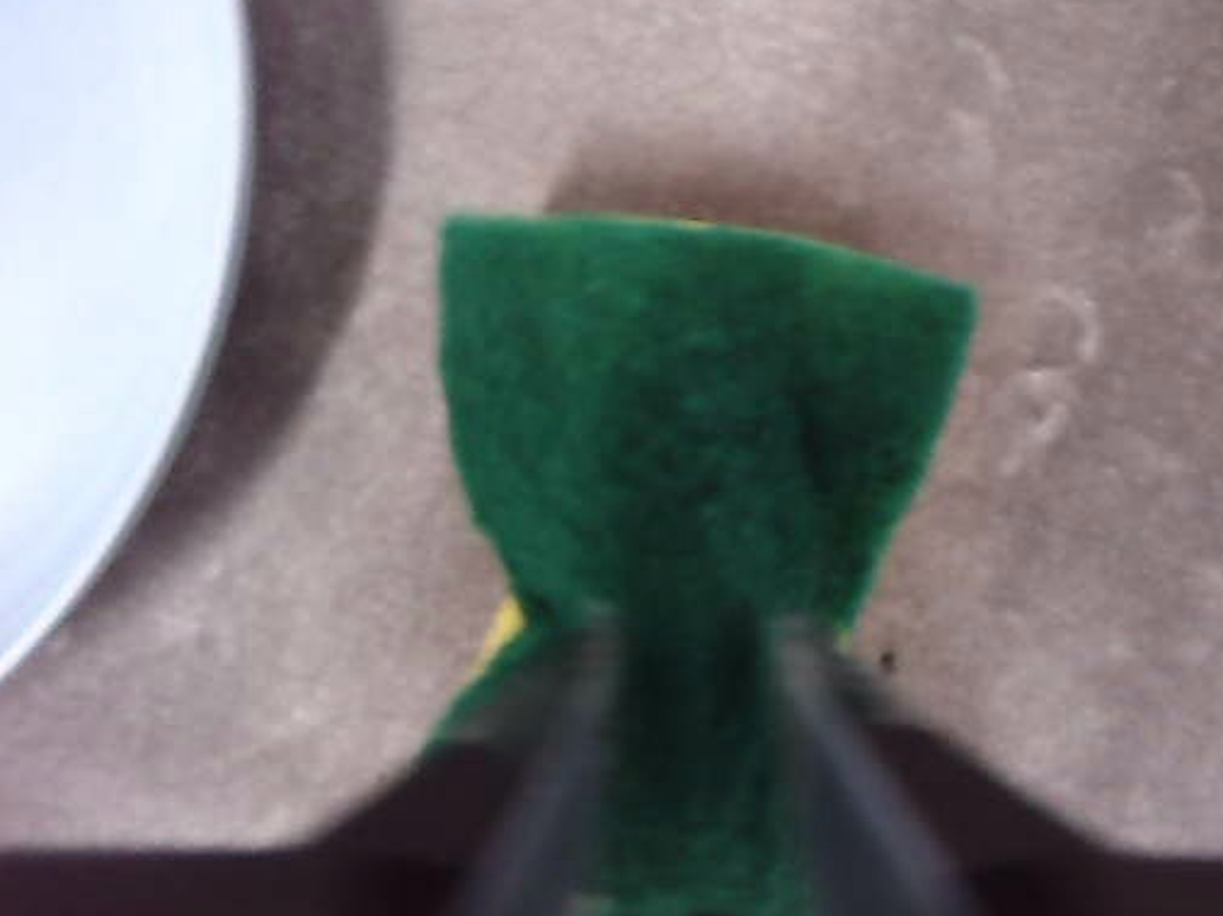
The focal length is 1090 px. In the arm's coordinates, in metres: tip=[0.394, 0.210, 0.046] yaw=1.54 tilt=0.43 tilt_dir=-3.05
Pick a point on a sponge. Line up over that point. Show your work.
Sponge: at (703, 408)
Where the gripper would land: (696, 641)
Error right in the image ~ 0.000 m
Error up in the image ~ 0.028 m
Image right, in the arm's axes = (cos(yaw), sin(yaw)) = (cos(1.54), sin(1.54)) = (0.031, 1.000)
Image up, in the arm's axes = (-sin(yaw), cos(yaw)) = (-1.000, 0.031)
Move = error right * image right + error up * image up = 0.000 * (0.031, 1.000) + 0.028 * (-1.000, 0.031) = (-0.028, 0.001) m
Target = tip + move = (0.394, 0.210) + (-0.028, 0.001) = (0.366, 0.211) m
Distance to move = sqrt((-0.028)**2 + 0.001**2) = 0.028 m
Already lined up (within 0.02 m)? 0.028 >= 0.02, so no
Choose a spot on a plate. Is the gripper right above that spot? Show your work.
Plate: at (78, 35)
Where the gripper would land: (696, 641)
Error right in the image ~ -0.093 m
Error up in the image ~ 0.083 m
Image right, in the arm's axes = (cos(yaw), sin(yaw)) = (cos(1.54), sin(1.54)) = (0.031, 1.000)
Image up, in the arm's axes = (-sin(yaw), cos(yaw)) = (-1.000, 0.031)
Move = error right * image right + error up * image up = -0.093 * (0.031, 1.000) + 0.083 * (-1.000, 0.031) = (-0.086, -0.090) m
Target = tip + move = (0.394, 0.210) + (-0.086, -0.090) = (0.308, 0.120) m
Distance to move = sqrt((-0.086)**2 + (-0.090)**2) = 0.124 m
Lined up (within 0.02 m)? 0.124 >= 0.02, so no
